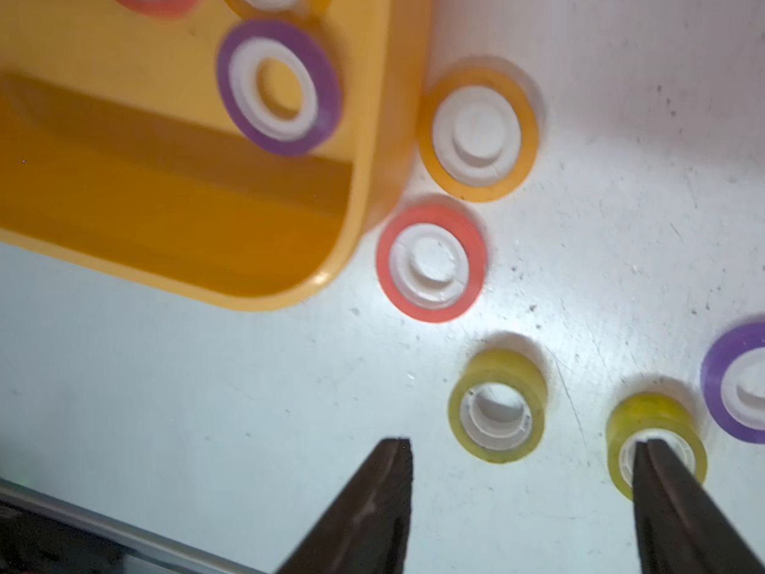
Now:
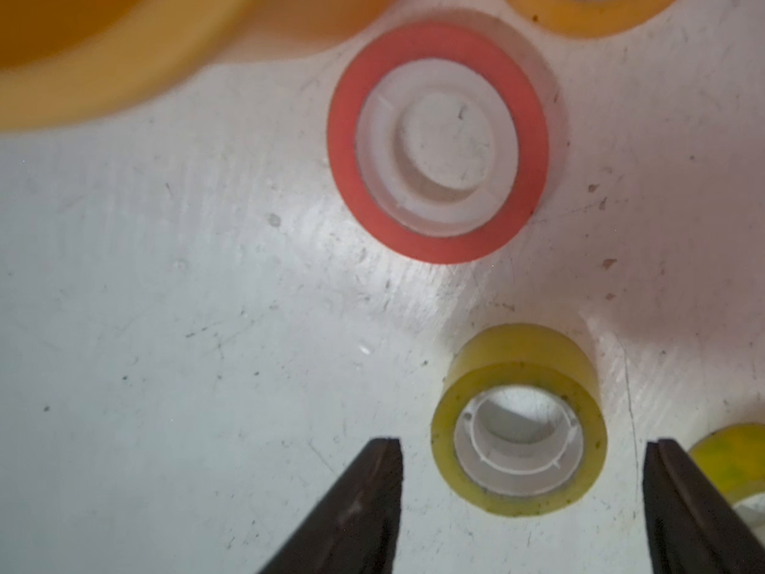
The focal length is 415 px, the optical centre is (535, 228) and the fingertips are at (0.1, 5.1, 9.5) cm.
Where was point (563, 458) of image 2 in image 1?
[524, 424]
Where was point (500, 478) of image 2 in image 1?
[492, 440]
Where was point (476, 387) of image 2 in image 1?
[467, 389]
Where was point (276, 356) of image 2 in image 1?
[364, 387]
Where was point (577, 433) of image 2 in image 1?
[527, 407]
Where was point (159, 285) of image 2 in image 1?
[302, 355]
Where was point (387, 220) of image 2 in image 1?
[410, 304]
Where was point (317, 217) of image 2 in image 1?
[376, 306]
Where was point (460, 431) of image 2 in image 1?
[465, 416]
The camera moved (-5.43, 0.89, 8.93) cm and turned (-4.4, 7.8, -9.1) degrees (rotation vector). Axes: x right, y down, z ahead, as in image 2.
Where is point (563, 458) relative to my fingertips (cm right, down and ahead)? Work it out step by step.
Same point in image 1: (524, 424)
Lens distortion: small
Corrected for the turn = (524, 424) rotated by (4.4, -7.8, 9.1) degrees = (440, 381)
Disparity in x = 440 - 563 = -123 px
Pixels from centre = 440 - 535 = -95 px
Depth = (focal length * move right - pixels from centre * move ahead) / disparity = (415 * (-5.43) - (-95) * 8.93) / (-123) = (-2253.45 - (-848.35)) / (-123) = -1405.1 / (-123) = 11.4 cm
Right of the camera: about 0.8 cm
Down from the camera: about 5.9 cm
From the fingertips = (right, down, depth) - fingertips = (0.8, 5.9, 11.4) - (0.1, 5.1, 9.5) = (0.7, 0.8, 1.9) cm
If I closed now, would that point be between the fingertips? maybe
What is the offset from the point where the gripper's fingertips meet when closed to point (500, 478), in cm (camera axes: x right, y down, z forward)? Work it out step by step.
Same point in image 1: (492, 440)
Lens distortion: small
Corrected for the turn = (492, 440) rotated by (4.4, -7.8, 9.1) degrees = (406, 393)
Disparity in x = 406 - 500 = -94 px
Pixels from centre = 406 - 535 = -129 px
Depth = (focal length * move right - pixels from centre * move ahead) / disparity = (415 * (-5.43) - (-129) * 8.93) / (-94) = (-2253.45 - (-1151.97)) / (-94) = -1101.48 / (-94) = 11.7 cm
Right of the camera: about -1.0 cm
Down from the camera: about 6.6 cm
From the fingertips = (right, down, depth) - fingertips = (-1.0, 6.6, 11.7) - (0.1, 5.1, 9.5) = (-1.1, 1.5, 2.2) cm
If I closed now, would that point be between the fingertips? no
